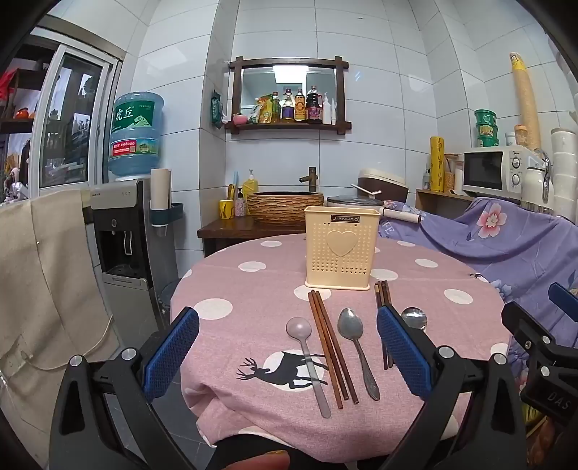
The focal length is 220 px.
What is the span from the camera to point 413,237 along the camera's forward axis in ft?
2.85

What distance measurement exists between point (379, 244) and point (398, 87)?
1.25 m

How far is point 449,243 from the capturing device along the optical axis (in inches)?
29.85

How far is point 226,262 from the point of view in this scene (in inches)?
22.75

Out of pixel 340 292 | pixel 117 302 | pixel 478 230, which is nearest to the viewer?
pixel 340 292

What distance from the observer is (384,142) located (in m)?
1.26

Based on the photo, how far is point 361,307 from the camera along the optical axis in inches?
14.37

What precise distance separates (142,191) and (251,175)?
0.70m

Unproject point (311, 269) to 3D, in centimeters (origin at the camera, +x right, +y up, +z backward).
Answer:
(4.7, -5.3, -43.8)

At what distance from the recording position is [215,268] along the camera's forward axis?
21.08 inches

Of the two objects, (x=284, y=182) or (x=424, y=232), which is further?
(x=284, y=182)

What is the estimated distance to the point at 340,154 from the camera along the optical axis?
1.29 m

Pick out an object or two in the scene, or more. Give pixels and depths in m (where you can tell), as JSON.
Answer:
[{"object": "pink plastic spoon", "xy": [309, 365], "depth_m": 0.239}, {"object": "cream perforated utensil holder", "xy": [340, 250], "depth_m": 0.411}, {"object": "metal spoon", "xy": [350, 325], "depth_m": 0.293}, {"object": "water dispenser", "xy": [123, 231]}, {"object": "basin counter", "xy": [253, 226], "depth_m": 1.012}]

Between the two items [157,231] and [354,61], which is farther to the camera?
[354,61]

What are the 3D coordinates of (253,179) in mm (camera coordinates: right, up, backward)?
(-212, 384, -1290)

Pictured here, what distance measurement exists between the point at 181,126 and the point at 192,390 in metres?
1.09

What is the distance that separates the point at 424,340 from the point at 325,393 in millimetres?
175

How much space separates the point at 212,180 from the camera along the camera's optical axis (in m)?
1.14
